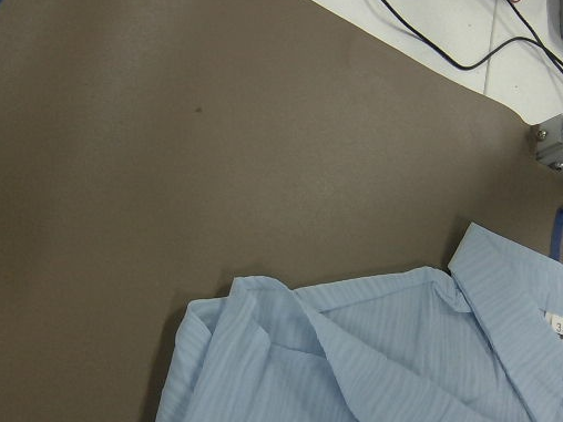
How far is point (311,215) from me, looking through this camera? Around 30.8 cm.
How far is point (340,341) from me, looking through this camera? Around 27.6 cm.
How far is point (416,162) from me, looking through this camera? Around 35.3 cm.
How far is point (464,70) from me, looking through this camera? Around 56.1 cm.
How far is point (239,205) from me, looking through this camera? Around 28.9 cm.
How far is point (202,228) from me, looking through this camera? Around 27.7 cm.
At what distance from the camera does point (173,223) appear? Somewhere near 27.0 cm.
I'm wondering how far point (173,223) is from point (464,70). It comes to 41.8 cm.
